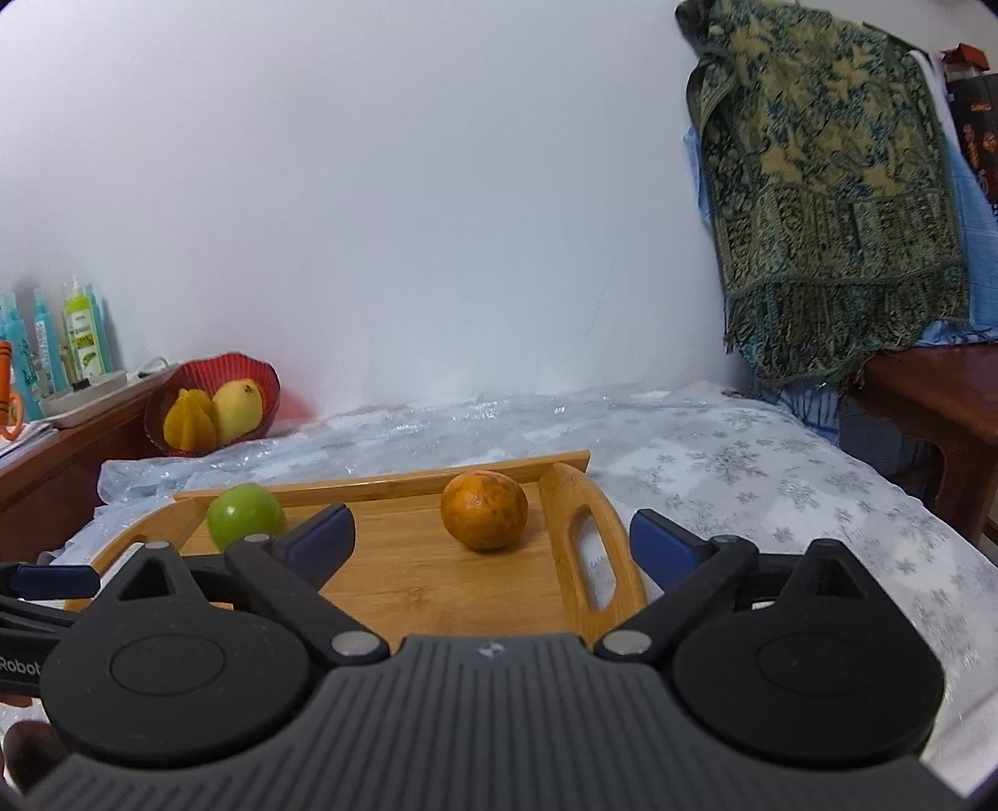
Is the orange near x=483, y=508 narrow enough for a 100 mm grip?
yes
quick one: does the green apple move right or left to get to the patterned cloth near x=823, y=150?
right
I need the orange near x=483, y=508 at the green apple. Do I move it left or right in the picture?
left
Judging by depth from the camera, is the patterned cloth near x=823, y=150 farther or closer than the green apple?
farther
Compared to the green apple, which way vertically is the patterned cloth near x=823, y=150 in the image, down or up?
up
in terms of distance from the camera, is the orange near x=483, y=508 farther or closer than the patterned cloth near x=823, y=150?
closer
To reach the patterned cloth near x=823, y=150, which vertical direction in the picture must the orange near x=483, y=508 travel?
up
